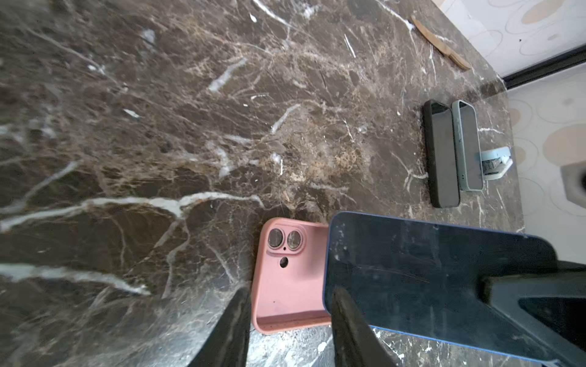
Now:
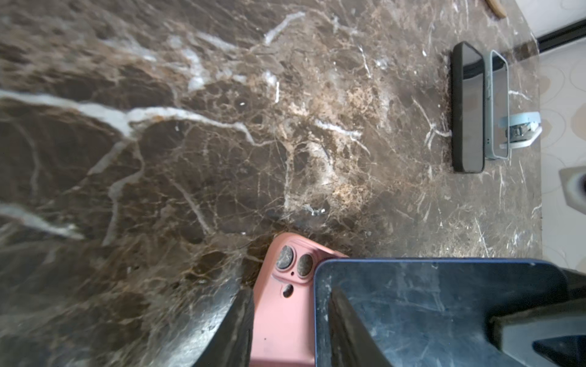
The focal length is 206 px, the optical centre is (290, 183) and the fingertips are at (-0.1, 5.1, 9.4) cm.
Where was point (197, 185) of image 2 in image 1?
[225, 246]
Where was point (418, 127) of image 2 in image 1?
[397, 174]
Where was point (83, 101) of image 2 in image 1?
[152, 197]
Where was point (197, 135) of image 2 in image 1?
[225, 208]
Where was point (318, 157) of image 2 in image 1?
[314, 211]
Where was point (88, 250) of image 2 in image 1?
[153, 302]
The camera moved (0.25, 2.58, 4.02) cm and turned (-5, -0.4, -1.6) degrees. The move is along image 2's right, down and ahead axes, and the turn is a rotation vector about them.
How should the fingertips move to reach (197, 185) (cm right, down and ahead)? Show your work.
Same point in image 1: (225, 246)
Lens distortion: small, but non-square pixels can throw off triangulation
Depth by eye ≈ 10.4 cm
Right of the camera = (x - centre x) × depth / focal length = (197 - 290) × 10.4 / 206 = -4.7 cm
Down from the camera = (y - centre y) × depth / focal length = (185 - 183) × 10.4 / 206 = 0.1 cm
From the fingertips = (right, down, depth) - fingertips = (-4.7, 0.1, 10.4) - (-0.1, 5.1, 9.4) = (-4.6, -5.0, 1.0) cm
Would closing now pinch that exact spot? no
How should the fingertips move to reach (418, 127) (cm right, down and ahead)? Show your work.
Same point in image 1: (397, 174)
Lens distortion: small, but non-square pixels can throw off triangulation
Depth by eye ≈ 21.4 cm
Right of the camera ≈ 13.4 cm
Down from the camera ≈ -5.4 cm
From the fingertips = (right, down, depth) - fingertips = (13.4, -5.4, 21.4) - (-0.1, 5.1, 9.4) = (13.5, -10.5, 12.0) cm
Would closing now pinch that exact spot? no
